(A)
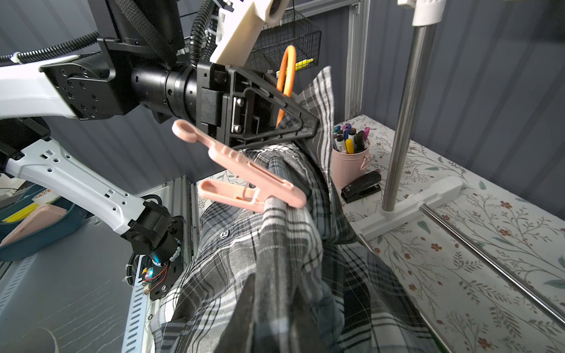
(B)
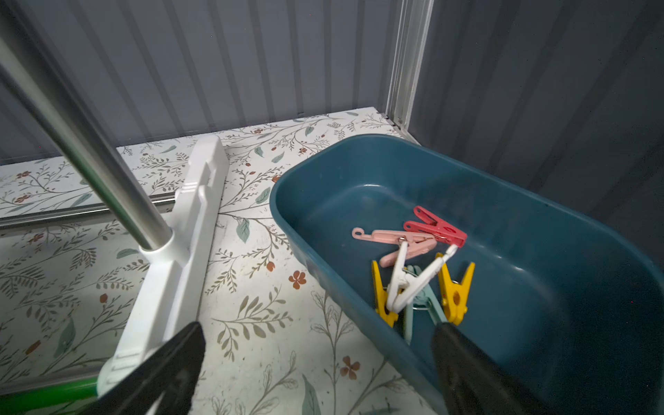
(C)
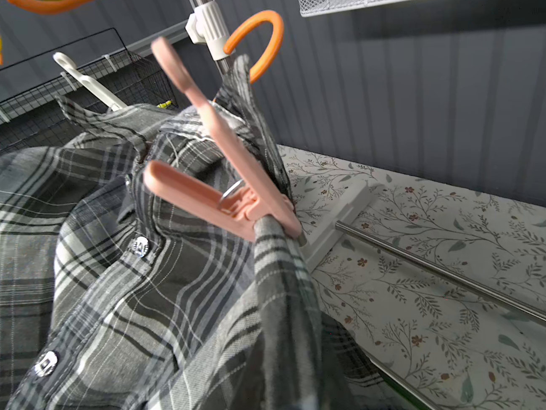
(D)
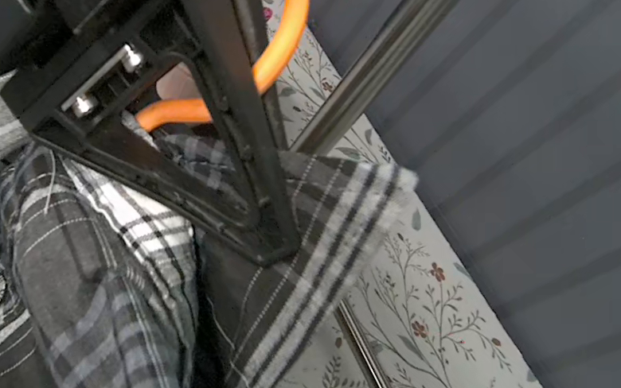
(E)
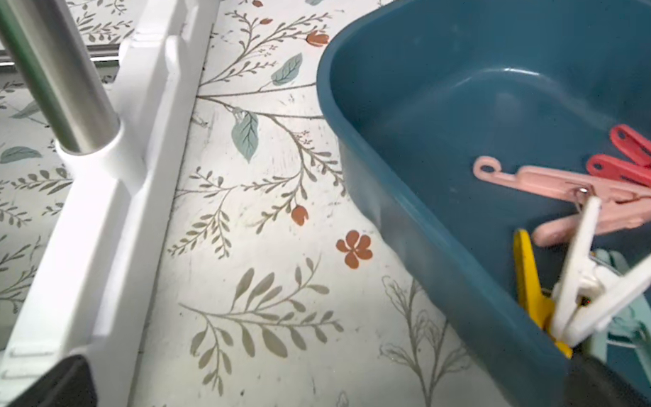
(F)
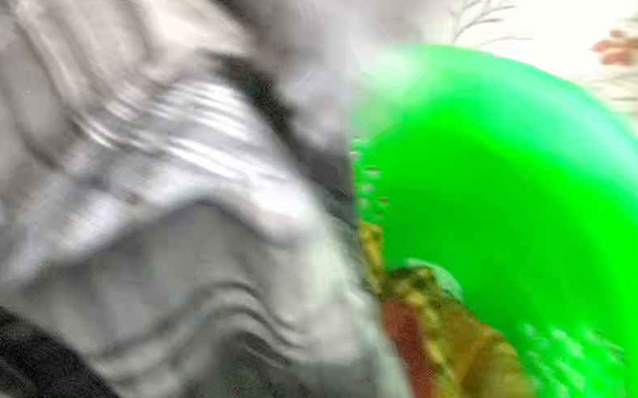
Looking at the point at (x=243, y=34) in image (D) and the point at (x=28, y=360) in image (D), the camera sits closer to the point at (x=243, y=34) in image (D).
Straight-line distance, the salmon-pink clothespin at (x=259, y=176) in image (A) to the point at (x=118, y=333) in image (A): 51.9 cm.
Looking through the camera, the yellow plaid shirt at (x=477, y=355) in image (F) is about 21.3 cm away.
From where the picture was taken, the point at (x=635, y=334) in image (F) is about 14.7 cm away.
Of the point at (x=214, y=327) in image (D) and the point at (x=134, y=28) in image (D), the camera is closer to the point at (x=134, y=28) in image (D).
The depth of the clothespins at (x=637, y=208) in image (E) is 20.6 cm.
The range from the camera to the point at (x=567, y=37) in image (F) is 24.5 cm.
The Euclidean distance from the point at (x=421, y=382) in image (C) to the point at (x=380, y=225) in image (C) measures 47.8 cm.
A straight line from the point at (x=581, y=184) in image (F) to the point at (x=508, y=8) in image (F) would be 12.7 cm long.
